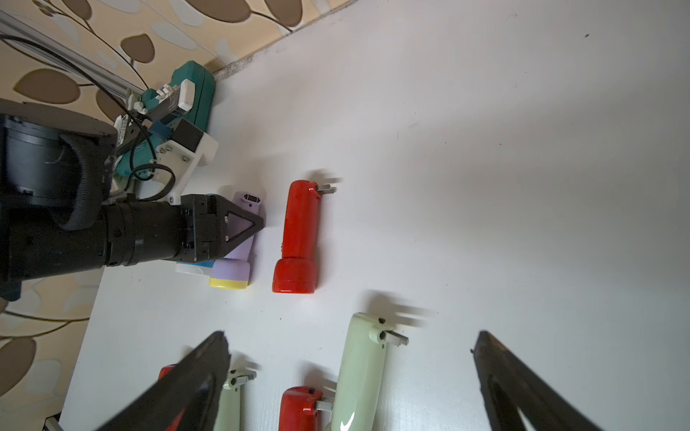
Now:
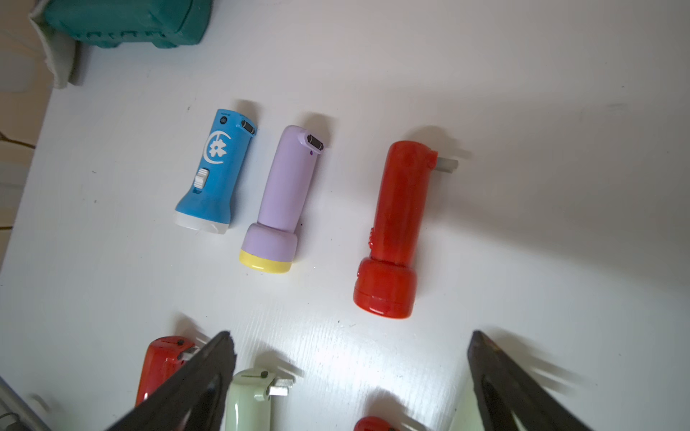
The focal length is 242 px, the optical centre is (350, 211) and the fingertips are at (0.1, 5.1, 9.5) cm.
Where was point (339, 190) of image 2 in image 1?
[271, 225]
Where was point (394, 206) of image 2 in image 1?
[293, 221]
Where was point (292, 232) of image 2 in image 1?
[245, 260]
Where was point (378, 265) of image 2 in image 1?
[286, 260]
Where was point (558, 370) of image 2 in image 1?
[413, 309]
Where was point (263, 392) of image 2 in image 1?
[229, 382]
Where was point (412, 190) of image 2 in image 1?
[303, 209]
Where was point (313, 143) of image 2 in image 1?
[250, 198]
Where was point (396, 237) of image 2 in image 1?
[295, 239]
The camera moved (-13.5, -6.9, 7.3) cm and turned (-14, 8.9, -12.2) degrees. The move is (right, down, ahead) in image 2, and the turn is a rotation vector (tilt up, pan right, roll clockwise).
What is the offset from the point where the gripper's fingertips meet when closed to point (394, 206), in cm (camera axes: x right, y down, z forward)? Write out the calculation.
Same point in image 1: (293, 221)
Lens distortion: small
Corrected for the turn = (293, 221) rotated by (14, -8.9, 12.2) degrees = (255, 143)
Disparity in x = 255 - 394 = -139 px
Pixels from centre = 255 - 350 = -95 px
Depth = (focal length * move right - pixels from centre * move ahead) / disparity = (242 * (-13.5) - (-95) * 7.3) / (-139) = (-3267 - (-693.5)) / (-139) = -2573.5 / (-139) = 18.5 cm
Right of the camera = (x - centre x) * depth / focal length = (394 - 350) * 18.5 / 242 = 3.4 cm
Down from the camera = (y - centre y) * depth / focal length = (206 - 211) * 18.5 / 242 = -0.4 cm
From the fingertips = (right, down, depth) - fingertips = (3.4, -0.4, 18.5) - (0.1, 5.1, 9.5) = (3.3, -5.5, 9.0) cm
If I closed now, would that point be between the fingertips? no
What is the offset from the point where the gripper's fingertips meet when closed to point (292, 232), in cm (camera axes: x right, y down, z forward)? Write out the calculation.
Same point in image 1: (245, 260)
Lens distortion: small
Corrected for the turn = (245, 260) rotated by (14, -8.9, 12.2) degrees = (196, 173)
Disparity in x = 196 - 292 = -96 px
Pixels from centre = 196 - 350 = -154 px
Depth = (focal length * move right - pixels from centre * move ahead) / disparity = (242 * (-13.5) - (-154) * 7.3) / (-96) = (-3267 - (-1124.2)) / (-96) = -2142.8 / (-96) = 22.3 cm
Right of the camera = (x - centre x) * depth / focal length = (292 - 350) * 22.3 / 242 = -5.3 cm
Down from the camera = (y - centre y) * depth / focal length = (232 - 211) * 22.3 / 242 = 1.9 cm
From the fingertips = (right, down, depth) - fingertips = (-5.3, 1.9, 22.3) - (0.1, 5.1, 9.5) = (-5.4, -3.2, 12.8) cm
If I closed now, would that point be between the fingertips? no
